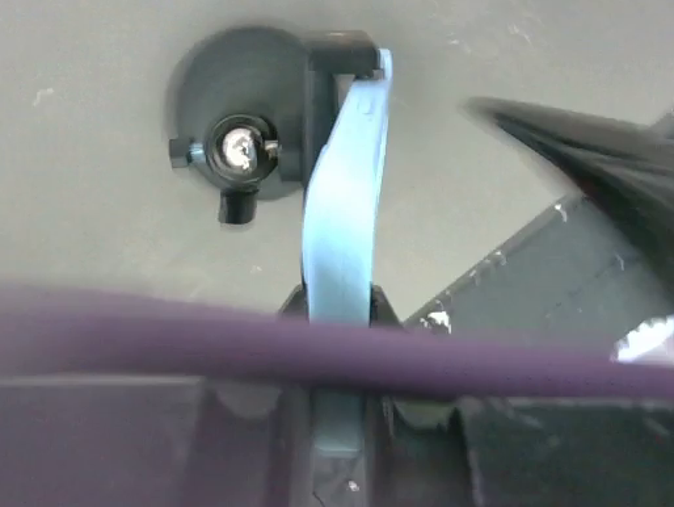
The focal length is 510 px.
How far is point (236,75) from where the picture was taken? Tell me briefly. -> Point (236,75) sits 32 cm from the camera.
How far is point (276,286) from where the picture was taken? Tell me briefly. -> Point (276,286) sits 37 cm from the camera.
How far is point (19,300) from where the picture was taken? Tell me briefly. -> Point (19,300) sits 37 cm from the camera.
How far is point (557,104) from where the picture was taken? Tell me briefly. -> Point (557,104) sits 34 cm from the camera.
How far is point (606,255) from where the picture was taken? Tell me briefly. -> Point (606,255) sits 36 cm from the camera.
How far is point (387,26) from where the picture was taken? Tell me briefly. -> Point (387,26) sits 32 cm from the camera.
